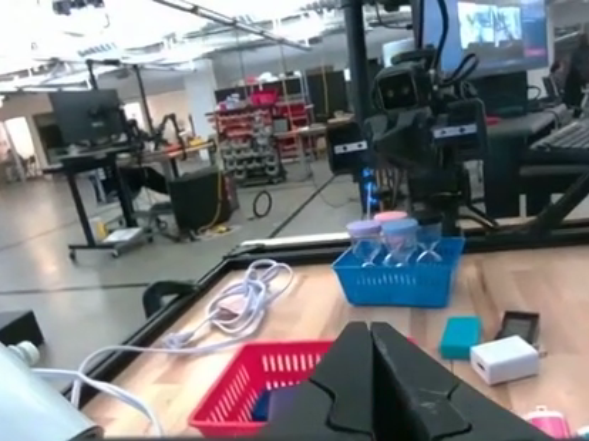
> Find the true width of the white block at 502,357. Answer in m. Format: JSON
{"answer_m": 0.036}
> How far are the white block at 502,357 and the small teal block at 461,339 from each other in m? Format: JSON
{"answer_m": 0.059}
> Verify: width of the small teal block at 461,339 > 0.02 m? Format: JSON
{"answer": true}
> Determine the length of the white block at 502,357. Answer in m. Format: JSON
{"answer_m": 0.055}
